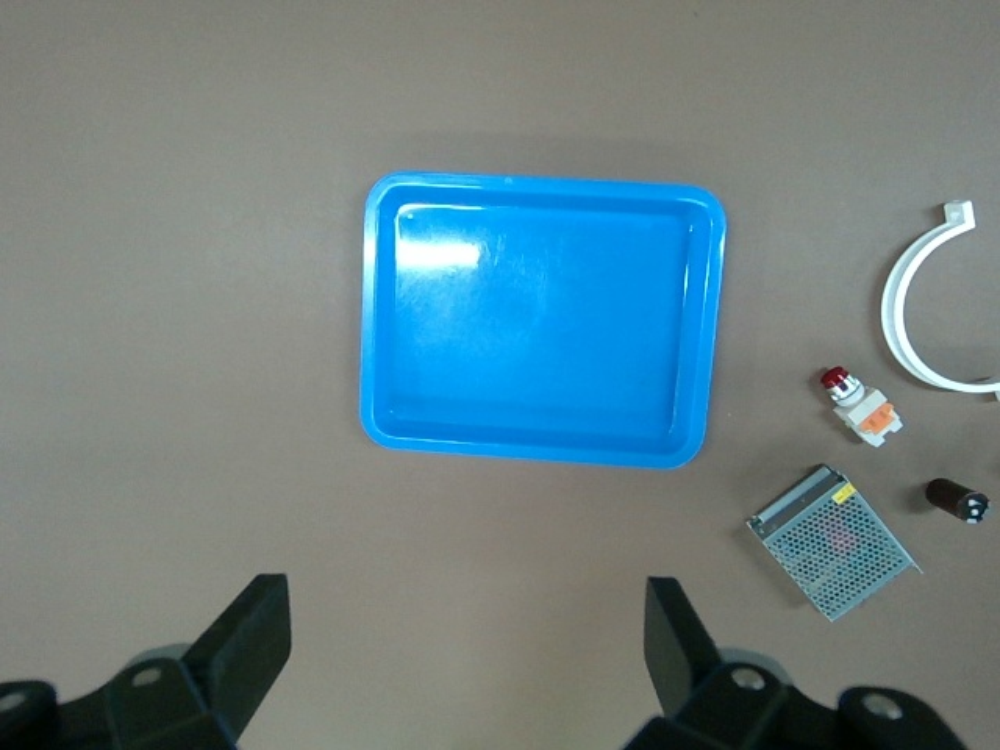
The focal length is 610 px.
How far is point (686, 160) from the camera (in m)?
0.570
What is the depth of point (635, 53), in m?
0.559
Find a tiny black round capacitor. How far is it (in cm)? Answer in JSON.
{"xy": [960, 500], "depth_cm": 55.1}
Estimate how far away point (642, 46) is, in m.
0.558
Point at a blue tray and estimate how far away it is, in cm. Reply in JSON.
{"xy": [539, 313], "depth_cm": 59.7}
